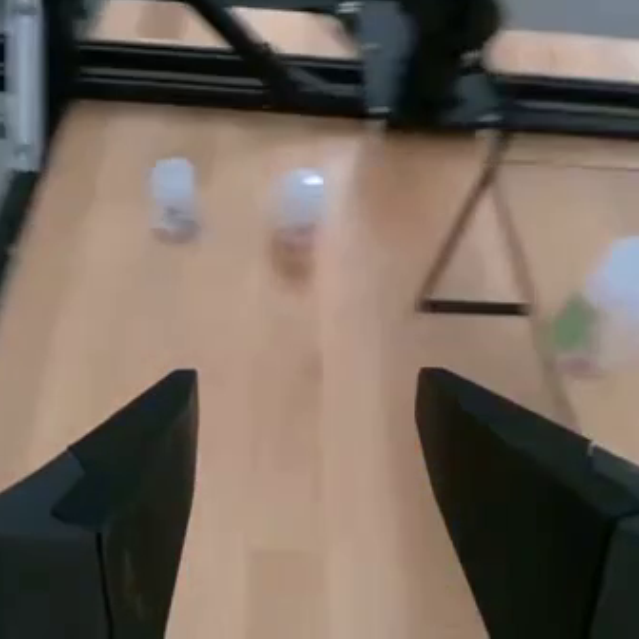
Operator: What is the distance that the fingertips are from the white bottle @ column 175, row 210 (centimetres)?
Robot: around 40.7 centimetres
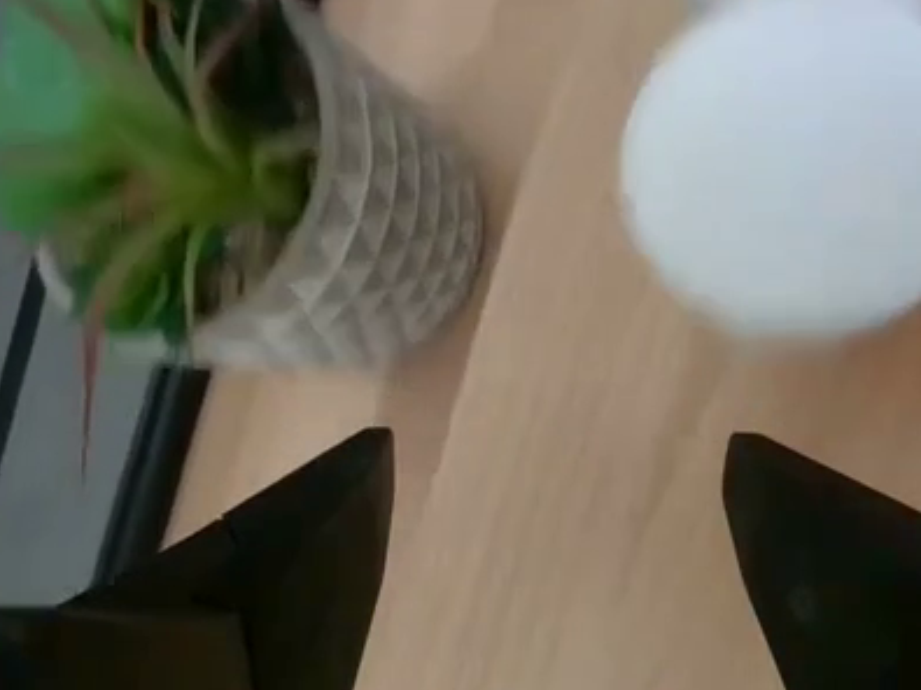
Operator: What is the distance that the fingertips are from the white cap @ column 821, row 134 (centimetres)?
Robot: around 5.6 centimetres
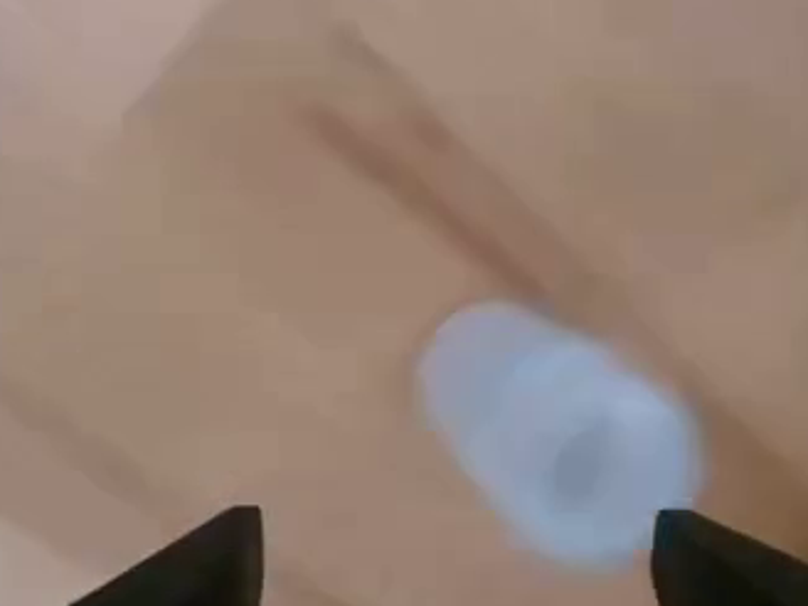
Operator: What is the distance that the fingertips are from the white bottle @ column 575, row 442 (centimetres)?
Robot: around 8.5 centimetres
